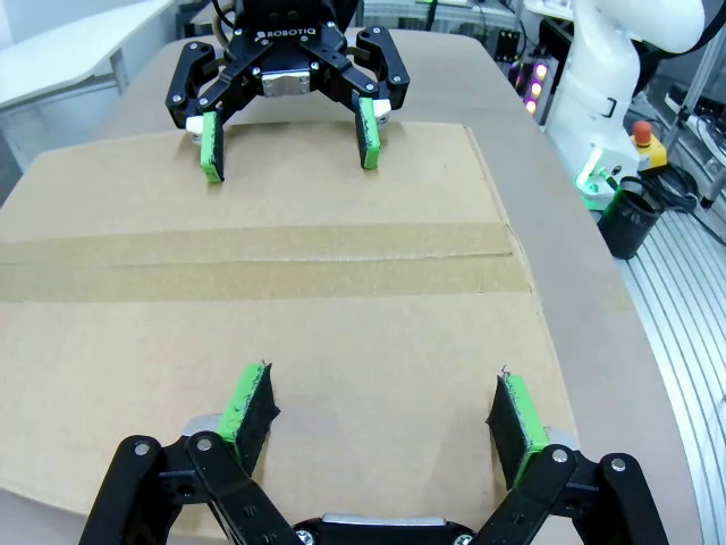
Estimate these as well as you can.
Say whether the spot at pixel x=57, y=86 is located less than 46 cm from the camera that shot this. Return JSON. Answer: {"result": false}
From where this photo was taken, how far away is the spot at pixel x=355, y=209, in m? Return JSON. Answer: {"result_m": 0.215}
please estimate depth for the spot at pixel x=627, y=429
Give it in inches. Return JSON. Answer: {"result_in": 9.7}
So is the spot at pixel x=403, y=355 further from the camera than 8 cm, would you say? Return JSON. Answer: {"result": true}
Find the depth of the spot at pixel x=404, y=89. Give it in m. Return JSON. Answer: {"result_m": 0.235}
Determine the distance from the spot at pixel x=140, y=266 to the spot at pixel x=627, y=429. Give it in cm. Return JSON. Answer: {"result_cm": 33.5}
